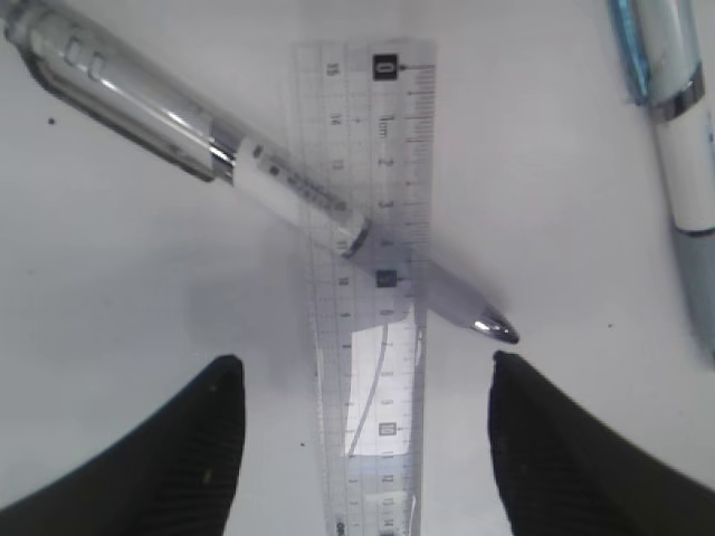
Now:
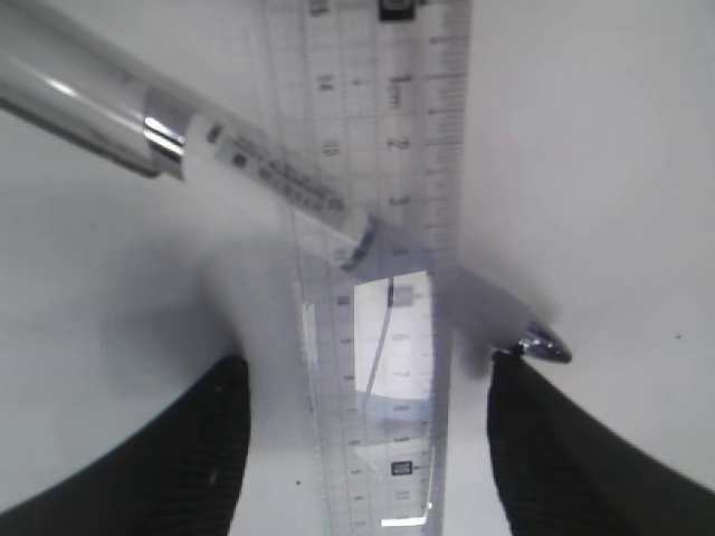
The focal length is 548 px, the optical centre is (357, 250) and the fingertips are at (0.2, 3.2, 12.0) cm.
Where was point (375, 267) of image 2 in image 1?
[368, 255]
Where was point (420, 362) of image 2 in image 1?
[402, 334]
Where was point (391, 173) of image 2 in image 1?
[380, 184]
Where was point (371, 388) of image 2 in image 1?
[364, 357]
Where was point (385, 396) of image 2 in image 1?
[375, 362]
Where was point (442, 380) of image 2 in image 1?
[420, 349]
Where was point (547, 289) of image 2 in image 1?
[500, 282]
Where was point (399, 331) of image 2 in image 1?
[385, 307]
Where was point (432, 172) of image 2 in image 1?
[410, 184]
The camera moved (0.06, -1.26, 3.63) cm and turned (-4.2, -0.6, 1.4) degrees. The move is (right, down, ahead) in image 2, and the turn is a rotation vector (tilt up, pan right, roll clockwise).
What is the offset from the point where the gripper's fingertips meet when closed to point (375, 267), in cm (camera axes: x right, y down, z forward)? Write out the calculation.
Match in image 1: (368, 255)
Lens distortion: small
Corrected for the turn = (368, 255) rotated by (4.2, 0.6, -1.4) degrees = (373, 214)
Shift in y = 214 - 267 = -53 px
Pixels from centre = 214 - 250 = -36 px
Depth = (focal length × move down - pixels from centre × move ahead) / shift = (548 × (-1.26) - (-36) × 3.63) / (-53) = (-690.48 - (-130.68)) / (-53) = -559.8 / (-53) = 10.6 cm
Right of the camera = (x - centre x) × depth / focal length = (375 - 357) × 10.6 / 548 = 0.3 cm
Down from the camera = (y - centre y) × depth / focal length = (267 - 250) × 10.6 / 548 = 0.3 cm
Offset = (right, down, depth) - fingertips = (0.3, 0.3, 10.6) - (0.2, 3.2, 12.0) = (0.1, -2.9, -1.4) cm
If I closed now, would that point be between the fingertips? no
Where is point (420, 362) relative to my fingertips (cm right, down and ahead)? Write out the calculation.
Match in image 1: (402, 334)
Lens distortion: small
Corrected for the turn = (402, 334) rotated by (4.2, 0.6, -1.4) degrees = (409, 292)
Shift in y = 292 - 362 = -70 px
Pixels from centre = 292 - 250 = 42 px
Depth = (focal length × move down - pixels from centre × move ahead) / shift = (548 × (-1.26) - 42 × 3.63) / (-70) = (-690.48 - 152.46) / (-70) = -842.94 / (-70) = 12.0 cm
Right of the camera = (x - centre x) × depth / focal length = (420 - 357) × 12.0 / 548 = 1.4 cm
Down from the camera = (y - centre y) × depth / focal length = (362 - 250) × 12.0 / 548 = 2.5 cm
Offset = (right, down, depth) - fingertips = (1.4, 2.5, 12.0) - (0.2, 3.2, 12.0) = (1.2, -0.7, 0.0) cm
If I closed now, would that point be between the fingertips? yes
